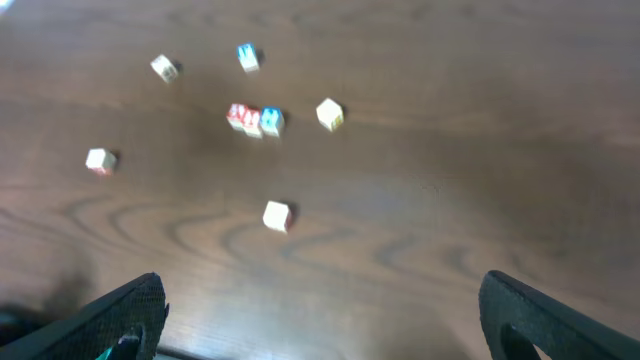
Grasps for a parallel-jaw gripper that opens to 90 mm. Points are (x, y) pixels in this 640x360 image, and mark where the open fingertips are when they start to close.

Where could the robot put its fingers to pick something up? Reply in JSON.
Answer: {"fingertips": [[238, 138], [252, 107]]}

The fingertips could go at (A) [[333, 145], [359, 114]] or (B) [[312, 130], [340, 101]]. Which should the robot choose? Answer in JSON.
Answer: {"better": "B", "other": "misses"}

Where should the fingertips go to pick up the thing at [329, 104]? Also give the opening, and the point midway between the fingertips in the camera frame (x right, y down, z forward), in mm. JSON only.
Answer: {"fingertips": [[315, 130], [342, 104]], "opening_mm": 66, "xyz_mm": [21, -102, 544]}

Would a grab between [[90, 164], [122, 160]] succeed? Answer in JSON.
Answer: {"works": true}

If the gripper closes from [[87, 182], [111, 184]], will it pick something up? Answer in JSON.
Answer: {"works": false, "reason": "misses"}

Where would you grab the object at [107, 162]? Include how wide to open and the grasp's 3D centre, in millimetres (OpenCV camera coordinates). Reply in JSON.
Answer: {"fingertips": [[102, 182], [120, 148]], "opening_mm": 69, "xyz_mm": [-364, -23, 571]}

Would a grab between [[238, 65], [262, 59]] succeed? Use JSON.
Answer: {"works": true}

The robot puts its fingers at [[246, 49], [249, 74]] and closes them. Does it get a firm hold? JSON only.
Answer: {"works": true}

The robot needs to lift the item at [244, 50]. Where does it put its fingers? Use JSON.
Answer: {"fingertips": [[234, 70], [264, 51]]}

